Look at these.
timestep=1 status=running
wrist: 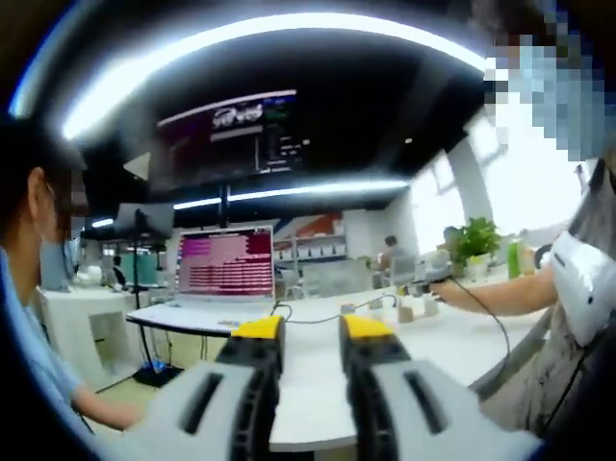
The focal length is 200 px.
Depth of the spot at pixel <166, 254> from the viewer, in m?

4.40m

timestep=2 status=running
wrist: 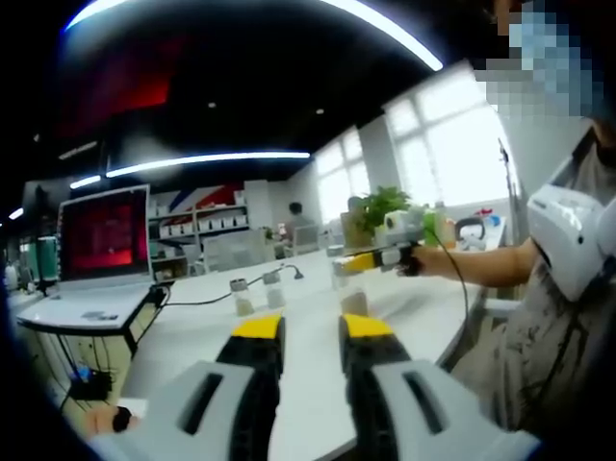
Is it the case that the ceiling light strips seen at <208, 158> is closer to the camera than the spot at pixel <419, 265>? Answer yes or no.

no

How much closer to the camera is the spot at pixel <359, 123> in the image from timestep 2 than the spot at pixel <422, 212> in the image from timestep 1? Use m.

0.81m

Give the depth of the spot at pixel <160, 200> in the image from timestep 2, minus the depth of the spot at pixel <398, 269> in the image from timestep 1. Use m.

1.48m

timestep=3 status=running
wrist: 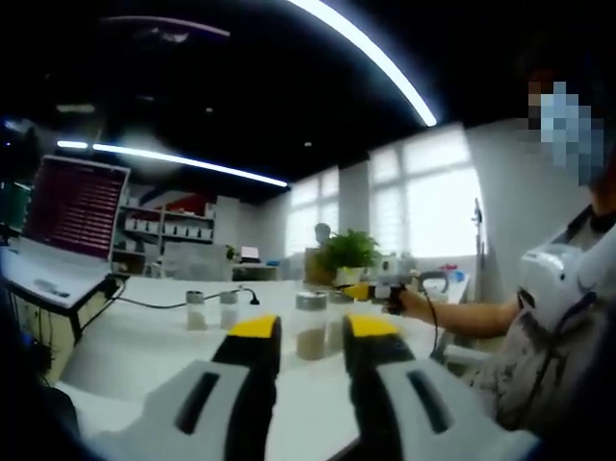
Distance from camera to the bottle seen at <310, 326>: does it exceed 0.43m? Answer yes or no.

no

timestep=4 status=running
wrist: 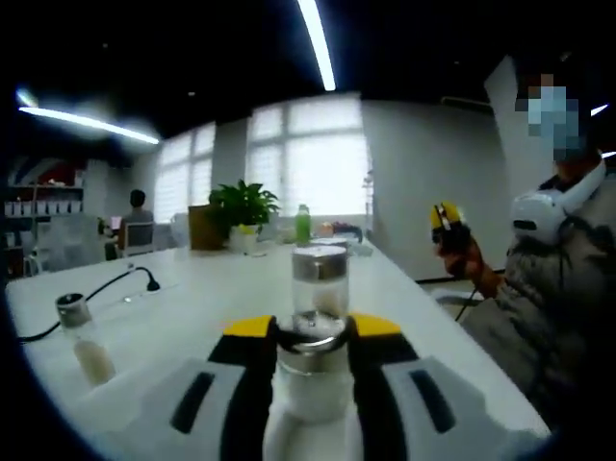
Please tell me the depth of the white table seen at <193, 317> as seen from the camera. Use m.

0.26m

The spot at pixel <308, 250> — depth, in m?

0.19m

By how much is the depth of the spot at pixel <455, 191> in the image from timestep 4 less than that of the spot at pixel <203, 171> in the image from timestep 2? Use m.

2.35m

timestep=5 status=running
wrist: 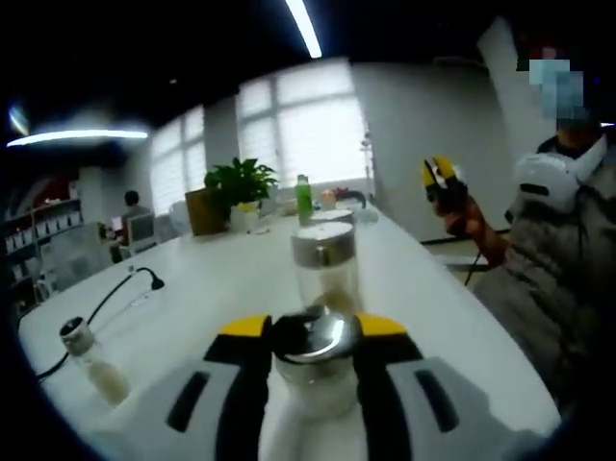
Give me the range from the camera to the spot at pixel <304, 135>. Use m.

2.40m

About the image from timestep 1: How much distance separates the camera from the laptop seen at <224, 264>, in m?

0.58m

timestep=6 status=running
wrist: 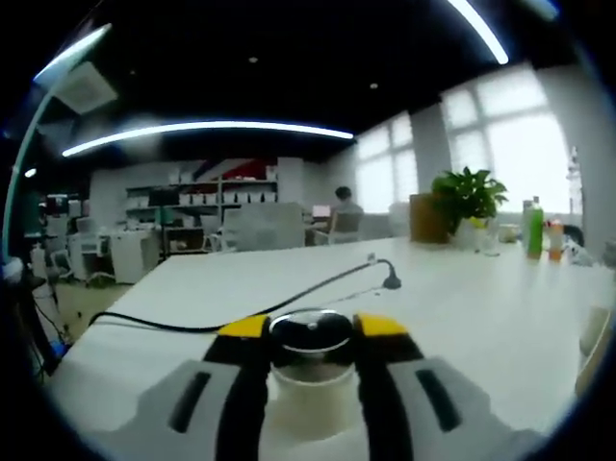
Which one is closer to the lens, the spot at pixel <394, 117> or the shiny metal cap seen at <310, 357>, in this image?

the shiny metal cap seen at <310, 357>

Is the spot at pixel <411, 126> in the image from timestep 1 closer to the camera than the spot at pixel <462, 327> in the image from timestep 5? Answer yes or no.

no

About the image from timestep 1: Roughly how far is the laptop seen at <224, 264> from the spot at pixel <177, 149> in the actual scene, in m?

0.46m

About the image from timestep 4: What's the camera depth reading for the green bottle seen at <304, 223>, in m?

0.85m

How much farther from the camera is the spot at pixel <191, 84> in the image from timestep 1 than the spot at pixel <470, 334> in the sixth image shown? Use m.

1.25m

